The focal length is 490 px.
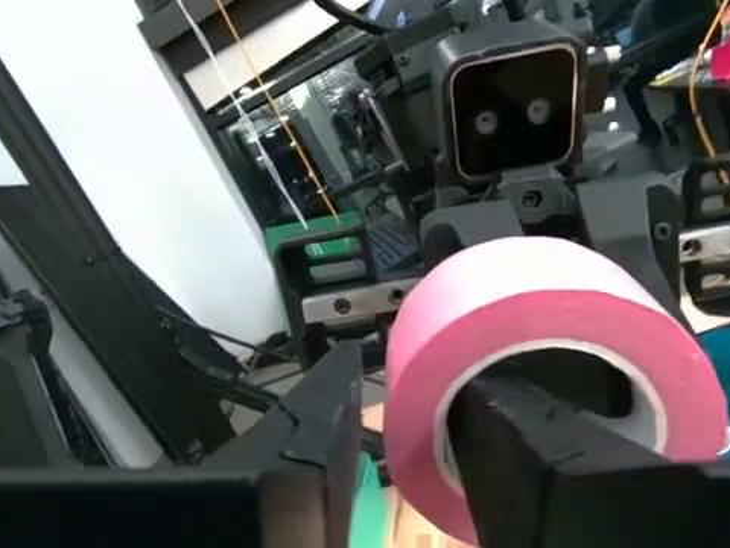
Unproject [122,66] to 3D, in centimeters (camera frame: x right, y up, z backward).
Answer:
(-156.5, 133.7, -313.7)

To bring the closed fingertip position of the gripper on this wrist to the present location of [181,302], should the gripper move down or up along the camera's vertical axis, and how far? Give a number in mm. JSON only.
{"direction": "down", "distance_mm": 174}

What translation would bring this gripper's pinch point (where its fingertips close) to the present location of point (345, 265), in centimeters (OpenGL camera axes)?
(-1.7, 2.2, -7.6)

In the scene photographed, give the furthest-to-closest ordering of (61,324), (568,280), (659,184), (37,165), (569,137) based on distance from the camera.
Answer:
(61,324) > (37,165) > (569,137) > (659,184) > (568,280)

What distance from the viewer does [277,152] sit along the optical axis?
3.568m

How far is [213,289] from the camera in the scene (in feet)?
11.371

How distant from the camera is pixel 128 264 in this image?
56.6cm

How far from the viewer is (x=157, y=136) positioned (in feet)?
10.679

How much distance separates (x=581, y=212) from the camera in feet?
0.506

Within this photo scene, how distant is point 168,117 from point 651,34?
3.381 meters

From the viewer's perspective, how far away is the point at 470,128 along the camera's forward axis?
18.1 centimetres

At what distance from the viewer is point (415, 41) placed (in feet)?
0.724

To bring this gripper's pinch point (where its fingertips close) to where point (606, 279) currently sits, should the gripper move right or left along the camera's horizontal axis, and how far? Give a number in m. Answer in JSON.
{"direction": "right", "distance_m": 0.033}

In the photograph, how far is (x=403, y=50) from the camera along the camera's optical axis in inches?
8.79

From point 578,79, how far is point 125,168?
11.309 ft

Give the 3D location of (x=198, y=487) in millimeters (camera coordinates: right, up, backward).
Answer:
(-12, -15, -35)

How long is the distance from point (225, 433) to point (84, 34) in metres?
3.317

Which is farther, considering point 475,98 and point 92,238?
point 92,238

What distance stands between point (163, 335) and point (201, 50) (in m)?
3.345

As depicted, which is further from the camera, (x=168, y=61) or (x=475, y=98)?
(x=168, y=61)

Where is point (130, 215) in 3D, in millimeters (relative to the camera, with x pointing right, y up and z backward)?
(-1528, 380, -3175)

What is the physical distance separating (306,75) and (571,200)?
3.559m

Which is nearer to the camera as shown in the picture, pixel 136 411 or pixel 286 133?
pixel 136 411

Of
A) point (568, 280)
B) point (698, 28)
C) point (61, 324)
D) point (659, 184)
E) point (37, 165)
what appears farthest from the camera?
point (698, 28)

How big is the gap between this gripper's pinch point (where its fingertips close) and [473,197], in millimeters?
106

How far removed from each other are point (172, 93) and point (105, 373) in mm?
1886

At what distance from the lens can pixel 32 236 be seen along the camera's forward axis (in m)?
2.419
